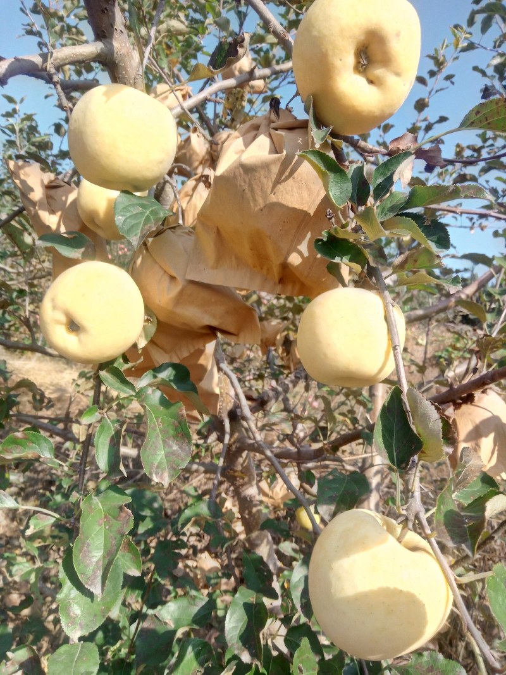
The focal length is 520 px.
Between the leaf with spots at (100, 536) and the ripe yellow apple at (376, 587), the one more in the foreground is the ripe yellow apple.
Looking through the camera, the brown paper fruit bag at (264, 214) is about 36.7 centimetres away.
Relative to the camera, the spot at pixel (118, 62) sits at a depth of 42.0 centimetres.
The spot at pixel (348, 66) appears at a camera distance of 33.4 centimetres.
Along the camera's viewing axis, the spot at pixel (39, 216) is 45.4 centimetres out.
